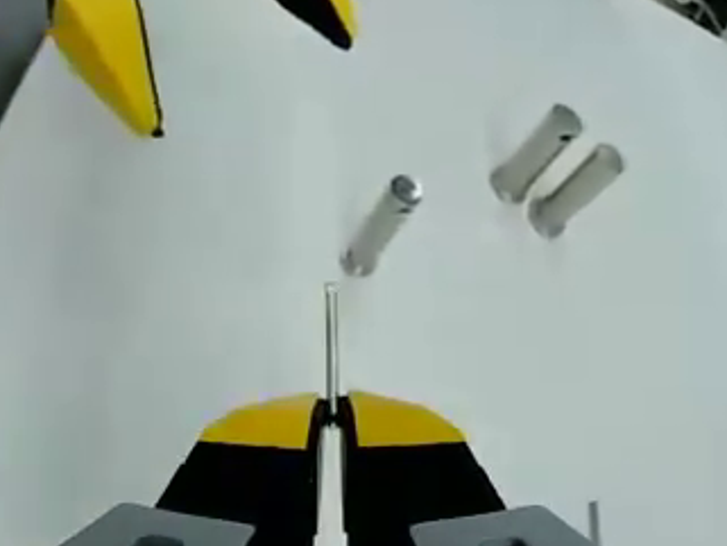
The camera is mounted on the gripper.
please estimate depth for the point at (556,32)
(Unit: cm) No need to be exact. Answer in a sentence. I'd estimate 38 cm.
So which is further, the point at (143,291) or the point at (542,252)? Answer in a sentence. The farther one is the point at (542,252).
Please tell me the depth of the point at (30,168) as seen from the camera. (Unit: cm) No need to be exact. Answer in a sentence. The depth is 19 cm.
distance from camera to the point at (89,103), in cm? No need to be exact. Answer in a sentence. It's about 22 cm away.
